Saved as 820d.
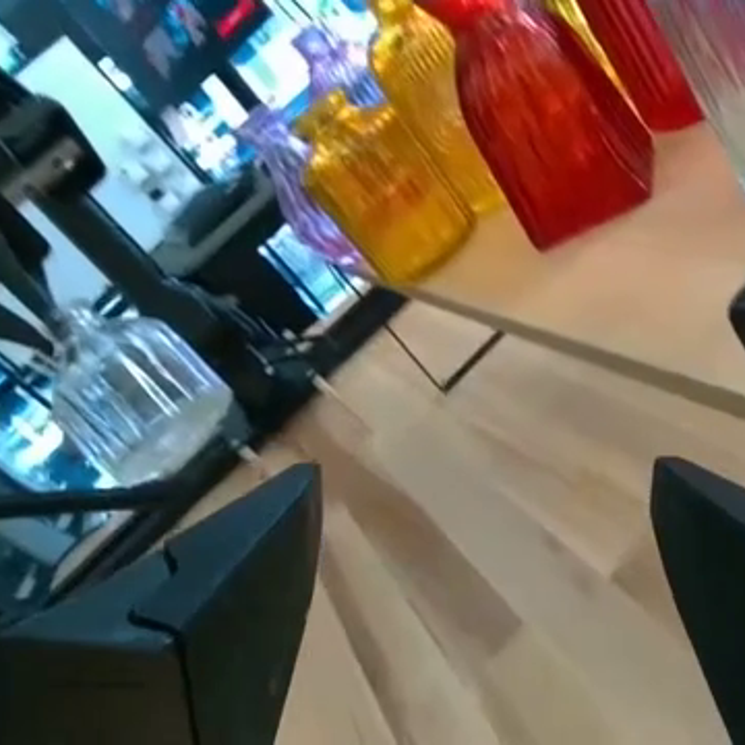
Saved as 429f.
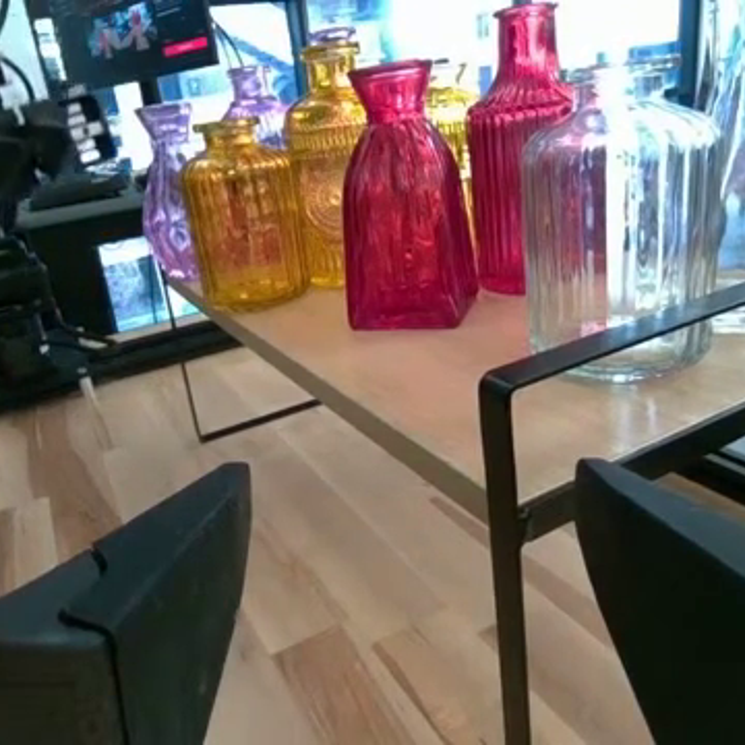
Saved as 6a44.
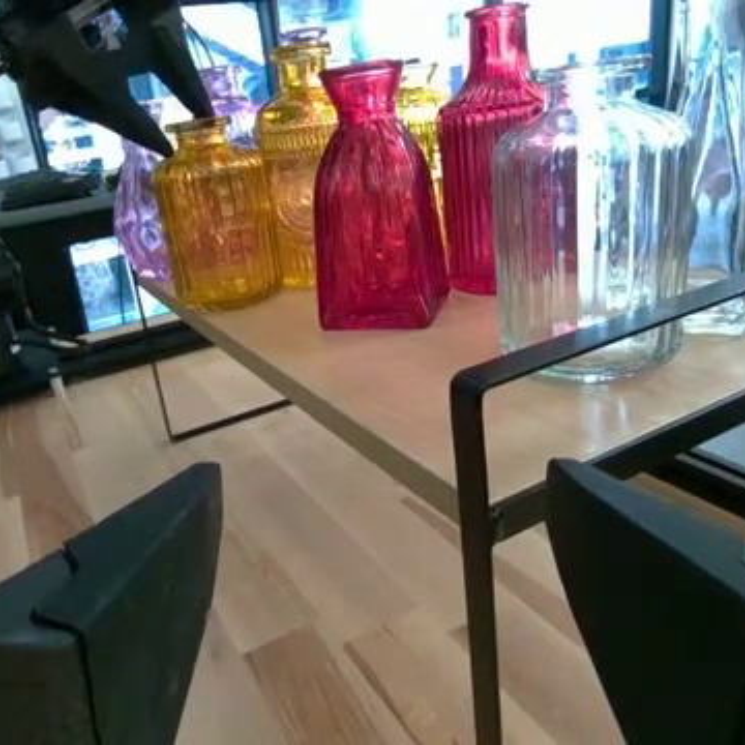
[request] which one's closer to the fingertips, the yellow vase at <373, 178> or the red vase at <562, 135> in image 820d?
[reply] the red vase
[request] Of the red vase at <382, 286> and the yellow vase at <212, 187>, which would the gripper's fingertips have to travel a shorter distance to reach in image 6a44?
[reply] the red vase
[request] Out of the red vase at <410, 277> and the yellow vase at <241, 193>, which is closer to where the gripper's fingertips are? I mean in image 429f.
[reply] the red vase
